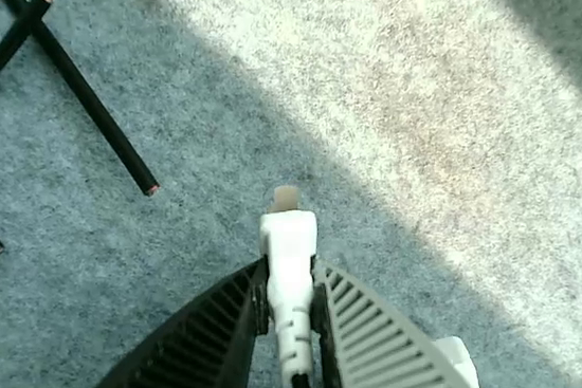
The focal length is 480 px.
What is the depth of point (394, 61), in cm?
17.5
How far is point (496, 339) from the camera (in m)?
0.216
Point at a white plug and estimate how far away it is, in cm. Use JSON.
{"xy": [287, 232], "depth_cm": 12.3}
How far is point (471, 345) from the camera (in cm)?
21.4
